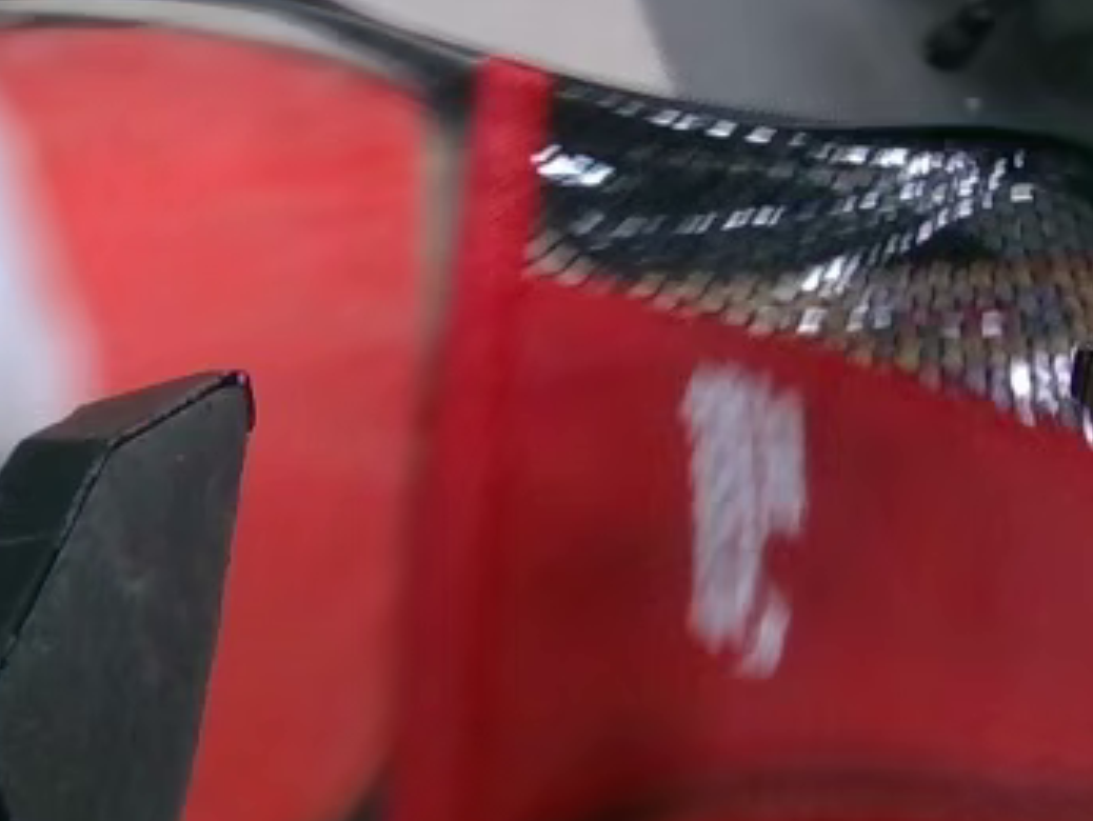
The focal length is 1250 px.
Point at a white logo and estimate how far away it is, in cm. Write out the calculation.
Location: (747, 437)
Endpoints: (692, 524), (802, 519)
Apparent size = √((802 - 692)² + (524 - 519)²) = 110 px
Actual size ≈ 1.4 cm
Depth = focal length · actual size / apparent size = 1250 · 1.4 / 110 = 15.9 cm
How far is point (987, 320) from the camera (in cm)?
18.2
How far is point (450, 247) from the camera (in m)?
0.18
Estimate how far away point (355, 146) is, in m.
0.20
